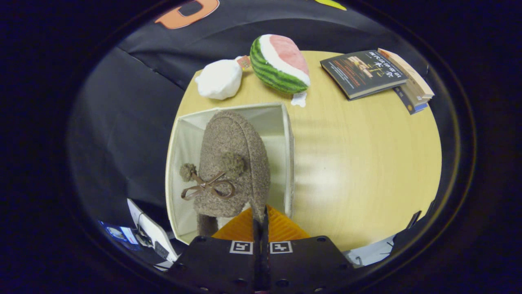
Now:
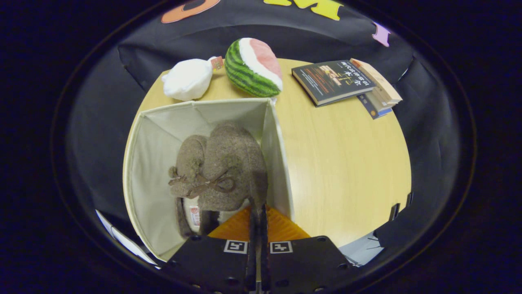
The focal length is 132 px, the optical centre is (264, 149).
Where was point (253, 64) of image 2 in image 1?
[276, 62]
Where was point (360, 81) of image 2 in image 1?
[392, 73]
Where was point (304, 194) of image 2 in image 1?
[328, 192]
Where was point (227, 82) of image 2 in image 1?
[257, 79]
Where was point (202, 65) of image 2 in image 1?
[229, 65]
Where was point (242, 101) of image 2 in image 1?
[256, 107]
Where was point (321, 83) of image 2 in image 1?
[351, 75]
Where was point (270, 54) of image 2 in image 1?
[293, 50]
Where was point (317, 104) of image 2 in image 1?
[349, 98]
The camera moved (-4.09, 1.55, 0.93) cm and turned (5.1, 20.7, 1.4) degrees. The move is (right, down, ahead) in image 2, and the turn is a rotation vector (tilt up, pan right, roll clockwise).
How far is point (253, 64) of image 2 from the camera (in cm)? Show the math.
Same point in image 1: (276, 62)
Lens distortion: too large to triangulate
Depth ≈ 23.1 cm
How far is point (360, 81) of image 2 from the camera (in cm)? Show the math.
Same point in image 1: (392, 73)
Lens distortion: too large to triangulate
Depth ≈ 28.9 cm
